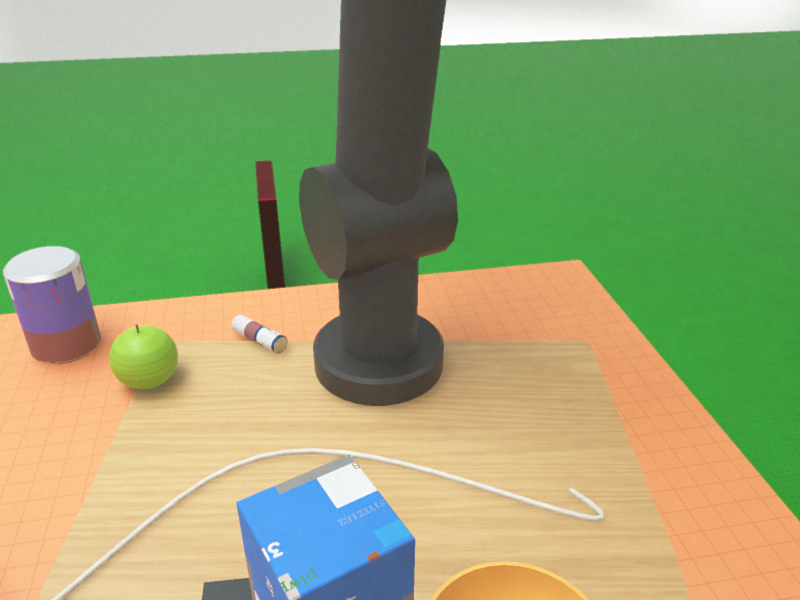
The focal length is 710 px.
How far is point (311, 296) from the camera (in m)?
0.895
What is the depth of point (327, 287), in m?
0.914
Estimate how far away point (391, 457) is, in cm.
65.9
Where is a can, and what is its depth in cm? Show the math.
Position in the image: (53, 304)
Opposite edges: (36, 249), (73, 360)
Span in the image = sqrt((73 - 36)**2 + (360 - 249)**2) = 117 px
Physical span ~ 12.4 cm
Distance from the camera = focal length * physical span / span in the image = 710 * 12.4 / 117 = 75.2 cm
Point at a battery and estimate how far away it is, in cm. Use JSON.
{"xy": [259, 333], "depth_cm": 79.4}
